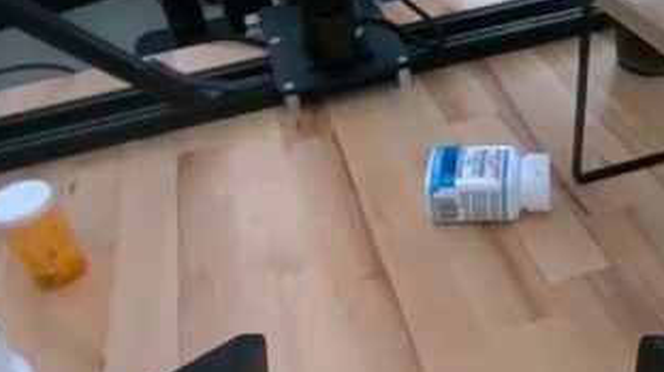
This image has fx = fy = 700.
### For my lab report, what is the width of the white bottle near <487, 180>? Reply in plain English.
Looks like 0.052 meters.

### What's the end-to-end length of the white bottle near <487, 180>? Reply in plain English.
I make the white bottle near <487, 180> about 0.083 meters.

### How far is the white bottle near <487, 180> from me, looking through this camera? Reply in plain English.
About 0.460 meters.

